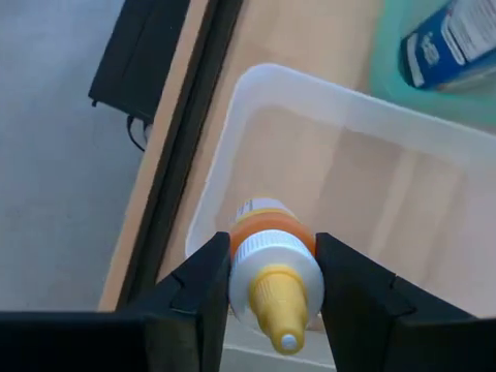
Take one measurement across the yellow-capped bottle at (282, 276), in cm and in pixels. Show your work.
Physical size ~ 2.5 cm
Endpoints: (230, 276), (322, 276)
Apparent size = 322 - 230 = 92 px
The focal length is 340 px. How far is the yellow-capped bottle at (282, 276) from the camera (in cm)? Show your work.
Depth = focal length * physical size / apparent size = 340 * 2.5 / 92 = 9.2 cm
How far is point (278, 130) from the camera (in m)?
0.250
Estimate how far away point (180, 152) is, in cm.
23.8
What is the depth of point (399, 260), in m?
0.251
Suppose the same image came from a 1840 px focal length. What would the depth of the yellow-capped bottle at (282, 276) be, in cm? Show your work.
Depth = focal length * physical size / apparent size = 1840 * 2.5 / 92 = 50.0 cm
